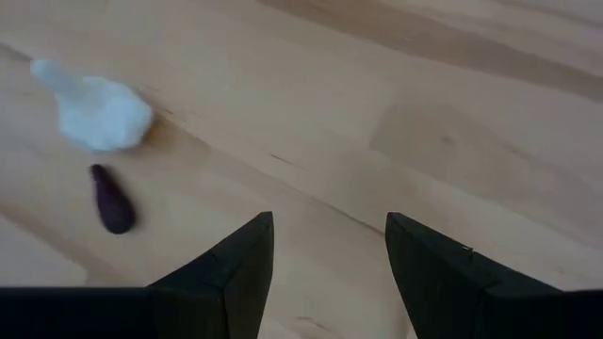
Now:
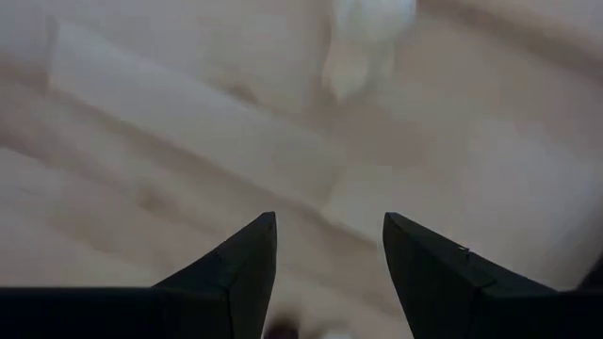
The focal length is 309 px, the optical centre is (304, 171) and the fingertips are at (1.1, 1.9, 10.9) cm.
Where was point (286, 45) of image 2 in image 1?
[364, 318]
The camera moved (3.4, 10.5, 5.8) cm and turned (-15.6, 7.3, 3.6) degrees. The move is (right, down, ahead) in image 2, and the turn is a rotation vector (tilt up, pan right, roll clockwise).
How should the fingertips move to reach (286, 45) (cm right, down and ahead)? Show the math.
Same point in image 1: (364, 318)
Lens distortion: small
Without the rotation = (364, 318) rotated by (15.6, -7.3, -3.6) degrees = (326, 221)
Disparity in y = 221 - 45 = 176 px
Pixels from centre = 221 - 171 = 50 px
Depth = (focal length * move down - pixels from centre * move ahead) / disparity = (309 * 10.5 - 50 * 5.8) / 176 = (3244.5 - 290) / 176 = 2954.5 / 176 = 16.8 cm
Right of the camera = (x - centre x) * depth / focal length = (286 - 304) * 16.8 / 309 = -1.0 cm
Down from the camera = (y - centre y) * depth / focal length = (45 - 171) * 16.8 / 309 = -6.9 cm
Offset = (right, down, depth) - fingertips = (-1.0, -6.9, 16.8) - (1.1, 1.9, 10.9) = (-2.1, -8.8, 5.9) cm
Between the fingers? no
